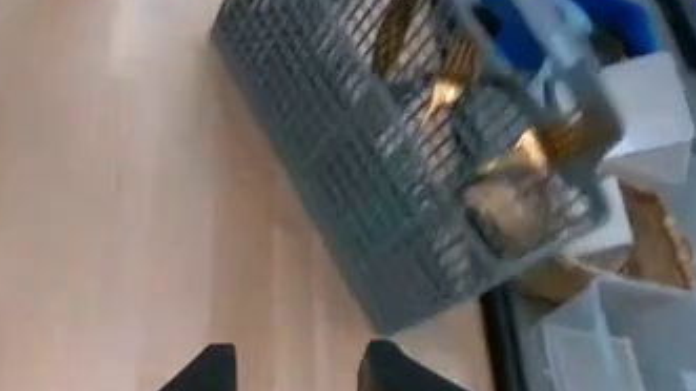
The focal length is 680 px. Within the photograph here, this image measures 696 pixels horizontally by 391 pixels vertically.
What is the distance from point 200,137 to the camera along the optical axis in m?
0.541

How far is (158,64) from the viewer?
55.8 centimetres

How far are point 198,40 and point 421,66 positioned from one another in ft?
0.648

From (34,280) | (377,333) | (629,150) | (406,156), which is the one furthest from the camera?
(629,150)

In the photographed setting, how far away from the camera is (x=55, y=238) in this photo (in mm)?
432

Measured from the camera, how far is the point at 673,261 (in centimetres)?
192.5

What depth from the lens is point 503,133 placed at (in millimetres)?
507

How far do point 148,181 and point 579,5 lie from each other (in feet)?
7.636

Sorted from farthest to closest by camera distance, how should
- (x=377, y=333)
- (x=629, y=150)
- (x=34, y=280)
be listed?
(x=629, y=150) → (x=377, y=333) → (x=34, y=280)

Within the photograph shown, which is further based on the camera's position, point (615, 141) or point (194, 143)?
point (194, 143)

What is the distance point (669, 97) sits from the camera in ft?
6.635

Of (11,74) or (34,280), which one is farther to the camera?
(11,74)

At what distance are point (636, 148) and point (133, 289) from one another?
178.3 cm

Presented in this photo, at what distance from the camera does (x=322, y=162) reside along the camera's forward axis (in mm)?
526

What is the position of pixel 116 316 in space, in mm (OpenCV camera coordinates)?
(-152, 79, 426)

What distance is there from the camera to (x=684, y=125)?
198.0 cm

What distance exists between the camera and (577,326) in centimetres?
170.9

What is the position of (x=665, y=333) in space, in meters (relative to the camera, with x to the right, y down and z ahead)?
(0.802, 0.361, 1.875)

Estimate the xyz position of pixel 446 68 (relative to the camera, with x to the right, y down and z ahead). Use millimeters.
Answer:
(67, -90, 519)

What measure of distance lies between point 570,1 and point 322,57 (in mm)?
2236

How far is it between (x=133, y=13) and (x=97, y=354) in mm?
306

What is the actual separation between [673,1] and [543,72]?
309.4 centimetres

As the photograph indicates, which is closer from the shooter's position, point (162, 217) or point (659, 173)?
point (162, 217)
